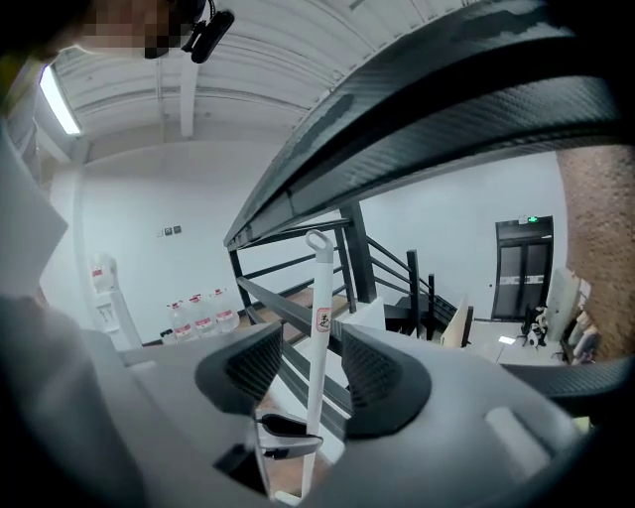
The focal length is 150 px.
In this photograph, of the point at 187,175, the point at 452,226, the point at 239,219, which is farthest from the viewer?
the point at 452,226

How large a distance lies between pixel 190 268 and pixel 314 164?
2.155m

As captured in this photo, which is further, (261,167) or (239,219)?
(261,167)

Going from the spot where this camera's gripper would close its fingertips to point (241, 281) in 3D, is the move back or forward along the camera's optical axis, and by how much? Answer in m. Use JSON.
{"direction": "forward", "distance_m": 0.552}

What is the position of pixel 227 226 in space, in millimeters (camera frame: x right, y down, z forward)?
(-1189, -311, 1869)

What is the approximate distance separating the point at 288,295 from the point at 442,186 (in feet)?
16.727

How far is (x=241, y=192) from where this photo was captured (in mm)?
1980

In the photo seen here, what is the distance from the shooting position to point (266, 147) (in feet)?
7.177

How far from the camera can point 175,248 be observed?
1459 mm

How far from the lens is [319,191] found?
4.84 inches

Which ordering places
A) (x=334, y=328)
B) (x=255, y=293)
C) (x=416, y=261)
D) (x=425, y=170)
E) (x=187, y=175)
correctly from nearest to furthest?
(x=425, y=170) → (x=334, y=328) → (x=255, y=293) → (x=187, y=175) → (x=416, y=261)

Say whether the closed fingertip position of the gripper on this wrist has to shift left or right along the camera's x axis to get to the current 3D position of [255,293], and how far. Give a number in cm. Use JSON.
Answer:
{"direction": "left", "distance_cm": 18.6}

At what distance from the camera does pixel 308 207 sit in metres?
0.144

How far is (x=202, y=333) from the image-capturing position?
1394 mm

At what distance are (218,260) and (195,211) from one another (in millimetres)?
710

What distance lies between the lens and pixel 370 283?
1.422 meters

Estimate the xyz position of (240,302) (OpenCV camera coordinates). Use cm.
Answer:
(-104.1, 74.2, 191.6)

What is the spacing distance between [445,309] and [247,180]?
585.2cm

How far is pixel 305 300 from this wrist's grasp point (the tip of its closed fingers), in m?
2.185

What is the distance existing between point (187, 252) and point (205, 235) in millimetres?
324

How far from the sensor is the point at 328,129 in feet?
0.273

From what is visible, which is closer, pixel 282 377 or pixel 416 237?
pixel 282 377

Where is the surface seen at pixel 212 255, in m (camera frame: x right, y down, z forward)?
(-1.335, 0.080, 1.743)

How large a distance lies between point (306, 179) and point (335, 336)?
0.592ft

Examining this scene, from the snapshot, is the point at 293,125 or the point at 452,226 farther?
the point at 452,226

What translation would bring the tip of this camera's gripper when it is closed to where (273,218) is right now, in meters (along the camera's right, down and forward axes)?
(-0.052, -0.097, 0.100)

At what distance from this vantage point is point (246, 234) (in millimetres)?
345
